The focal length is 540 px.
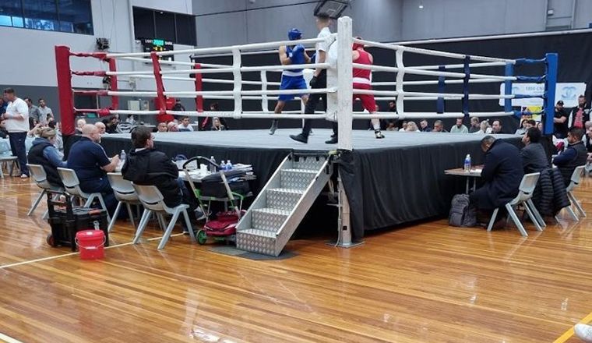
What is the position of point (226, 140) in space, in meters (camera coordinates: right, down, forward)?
(-0.82, -0.36, 6.39)

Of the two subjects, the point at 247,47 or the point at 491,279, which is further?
the point at 247,47

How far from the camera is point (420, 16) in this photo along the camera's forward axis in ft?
66.4

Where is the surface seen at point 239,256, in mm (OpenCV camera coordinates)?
(-478, 722, 4582)

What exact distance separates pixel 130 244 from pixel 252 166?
1.39 meters

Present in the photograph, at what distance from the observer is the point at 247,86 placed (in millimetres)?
15289

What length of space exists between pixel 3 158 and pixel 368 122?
818cm

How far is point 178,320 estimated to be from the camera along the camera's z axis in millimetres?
3182

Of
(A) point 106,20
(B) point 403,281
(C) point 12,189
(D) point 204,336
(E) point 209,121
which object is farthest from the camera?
(A) point 106,20

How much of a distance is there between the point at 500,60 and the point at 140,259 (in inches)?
208

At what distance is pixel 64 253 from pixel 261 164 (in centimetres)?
198

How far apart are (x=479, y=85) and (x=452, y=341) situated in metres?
10.4

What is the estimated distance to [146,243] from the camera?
5129mm

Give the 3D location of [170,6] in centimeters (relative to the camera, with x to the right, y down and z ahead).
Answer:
(-437, -572, 1880)

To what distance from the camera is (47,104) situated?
15.9 meters

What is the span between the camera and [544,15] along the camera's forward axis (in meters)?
17.1

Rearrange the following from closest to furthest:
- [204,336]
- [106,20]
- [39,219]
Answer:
[204,336], [39,219], [106,20]

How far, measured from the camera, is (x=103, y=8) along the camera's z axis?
1703cm

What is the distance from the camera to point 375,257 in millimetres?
4508

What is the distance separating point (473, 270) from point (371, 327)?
4.63 feet

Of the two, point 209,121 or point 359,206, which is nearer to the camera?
point 359,206

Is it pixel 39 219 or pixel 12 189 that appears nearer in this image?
pixel 39 219

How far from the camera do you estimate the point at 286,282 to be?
3850 millimetres
